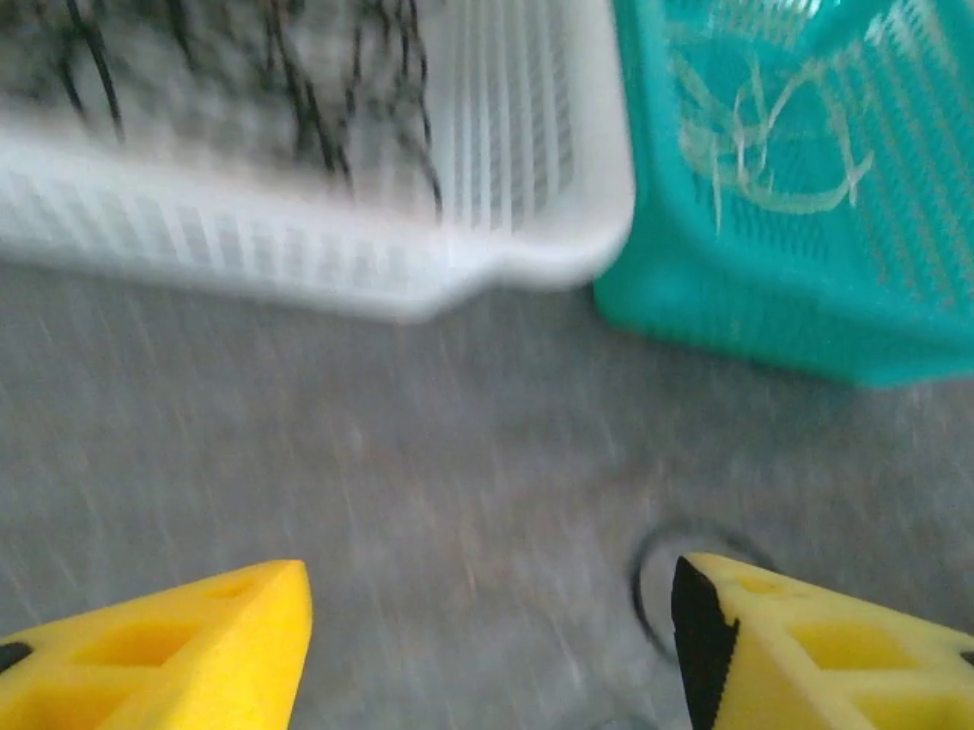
the white basket at (502, 259) distance along gripper axis: 0.09 m
alignment offset from the gripper's centerline to the white basket at (502, 259): right: 0.00 m and up: 0.03 m
